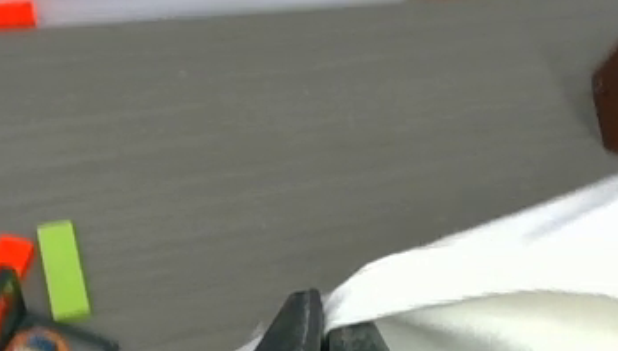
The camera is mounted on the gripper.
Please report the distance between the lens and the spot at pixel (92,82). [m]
0.662 meters

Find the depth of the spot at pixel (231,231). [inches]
23.5 inches

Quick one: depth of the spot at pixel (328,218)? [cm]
61.7 centimeters

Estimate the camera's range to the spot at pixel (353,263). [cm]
59.7 centimeters

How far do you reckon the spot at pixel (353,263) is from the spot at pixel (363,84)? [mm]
189 millimeters

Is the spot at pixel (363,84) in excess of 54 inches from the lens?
No

